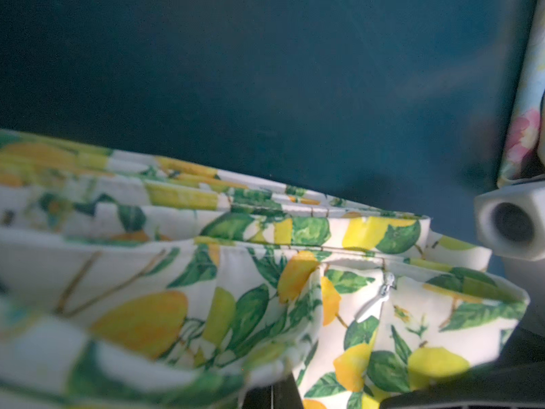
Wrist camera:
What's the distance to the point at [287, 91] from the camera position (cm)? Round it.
9 centimetres

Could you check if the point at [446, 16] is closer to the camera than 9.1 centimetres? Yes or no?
no

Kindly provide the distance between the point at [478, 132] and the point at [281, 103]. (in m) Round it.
0.19 metres

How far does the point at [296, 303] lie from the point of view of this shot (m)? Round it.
0.10 metres

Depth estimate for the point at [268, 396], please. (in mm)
68 millimetres

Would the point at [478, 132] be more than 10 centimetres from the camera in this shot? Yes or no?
yes

